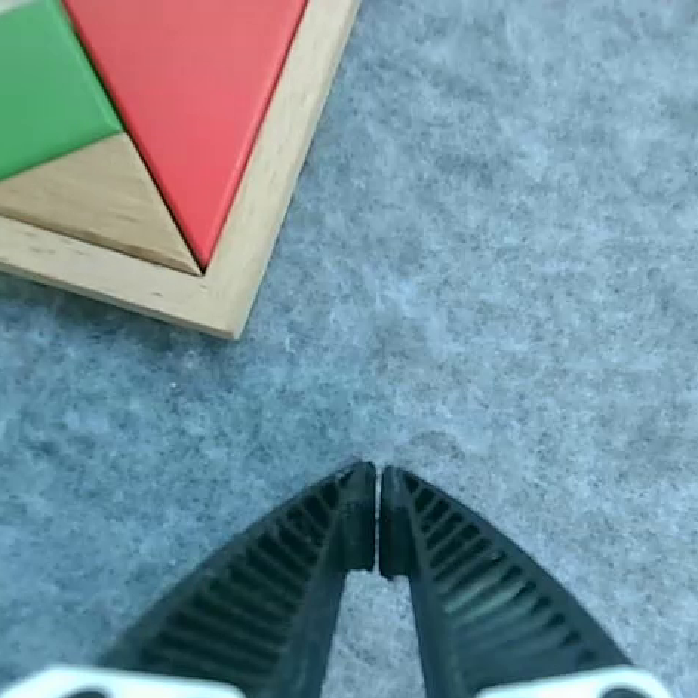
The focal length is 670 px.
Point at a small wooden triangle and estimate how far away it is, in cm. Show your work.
Position in the image: (95, 193)
Edge pixels: (80, 238), (111, 137)
Span in the image = √((111 - 80)² + (238 - 137)²) = 106 px
Real span ≈ 2.2 cm
Distance = focal length × real span / span in the image = 670 × 2.2 / 106 = 13.9 cm
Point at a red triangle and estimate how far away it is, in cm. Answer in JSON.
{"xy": [187, 67], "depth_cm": 14.1}
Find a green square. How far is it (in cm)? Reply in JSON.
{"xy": [17, 100], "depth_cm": 13.4}
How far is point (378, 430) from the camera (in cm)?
14.2
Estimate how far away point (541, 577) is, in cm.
9.5
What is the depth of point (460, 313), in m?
0.150
